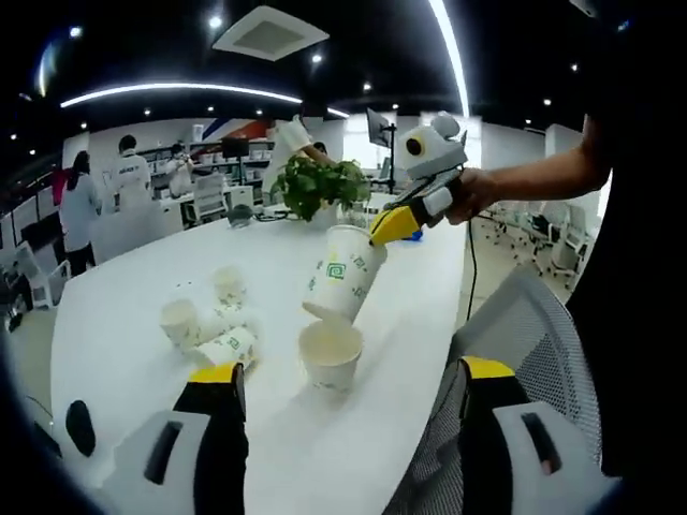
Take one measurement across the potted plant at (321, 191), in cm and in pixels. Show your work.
Actual size ≈ 38.8 cm
Opposite edges: (272, 186), (368, 197)
Size in the image = √((368 - 272)² + (197 - 186)²) = 97 px
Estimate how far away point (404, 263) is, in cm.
65.3
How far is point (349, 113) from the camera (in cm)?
545.7
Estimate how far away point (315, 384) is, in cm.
25.6
